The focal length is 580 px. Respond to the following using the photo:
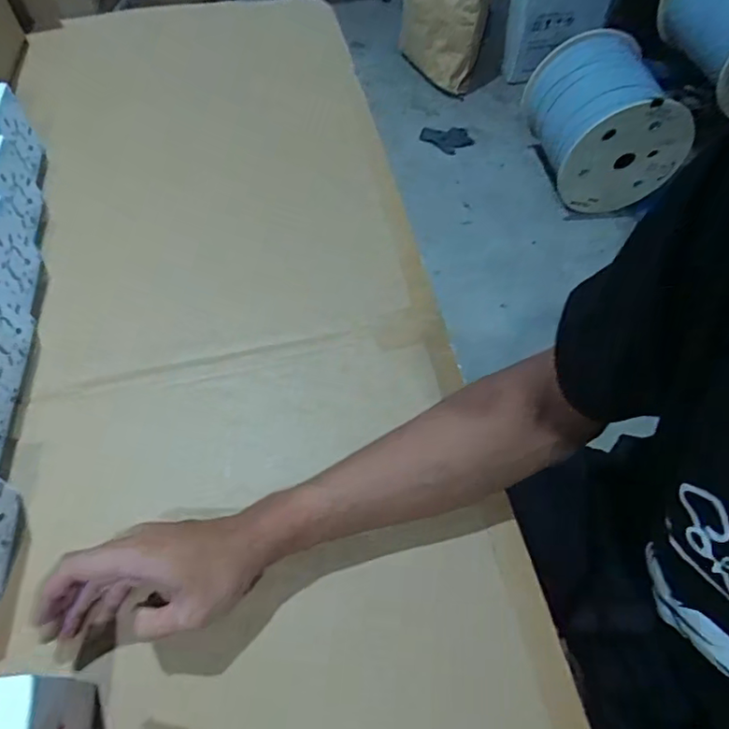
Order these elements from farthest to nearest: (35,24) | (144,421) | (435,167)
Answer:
(435,167), (35,24), (144,421)

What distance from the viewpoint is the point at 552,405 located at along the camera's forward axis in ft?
1.38

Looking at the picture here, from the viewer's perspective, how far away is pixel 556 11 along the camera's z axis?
72.08 inches

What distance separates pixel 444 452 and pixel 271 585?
16.4 cm

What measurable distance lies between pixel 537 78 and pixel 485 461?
169.3 cm

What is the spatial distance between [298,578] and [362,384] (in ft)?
0.58

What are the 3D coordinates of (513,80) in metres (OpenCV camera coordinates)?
(0.496, -0.943, 1.924)

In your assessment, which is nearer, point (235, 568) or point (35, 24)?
point (235, 568)

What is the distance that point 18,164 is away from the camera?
616 millimetres

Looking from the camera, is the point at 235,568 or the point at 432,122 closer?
the point at 235,568

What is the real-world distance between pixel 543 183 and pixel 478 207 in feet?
0.68

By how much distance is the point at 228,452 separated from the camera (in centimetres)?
52.9

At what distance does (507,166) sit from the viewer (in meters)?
1.72

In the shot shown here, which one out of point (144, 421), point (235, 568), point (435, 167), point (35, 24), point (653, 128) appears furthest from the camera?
point (435, 167)

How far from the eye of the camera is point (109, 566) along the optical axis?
14.82 inches

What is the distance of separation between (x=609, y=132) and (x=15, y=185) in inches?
52.65

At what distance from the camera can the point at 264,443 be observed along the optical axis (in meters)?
0.53

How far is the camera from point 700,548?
30.7 centimetres

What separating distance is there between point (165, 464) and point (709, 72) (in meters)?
2.06

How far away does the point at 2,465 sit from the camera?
1.631 feet

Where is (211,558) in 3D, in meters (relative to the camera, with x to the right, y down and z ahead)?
(-0.105, 0.133, 0.396)

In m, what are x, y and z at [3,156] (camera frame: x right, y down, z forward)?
(-0.367, -0.211, 0.588)

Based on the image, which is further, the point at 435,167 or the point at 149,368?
the point at 435,167
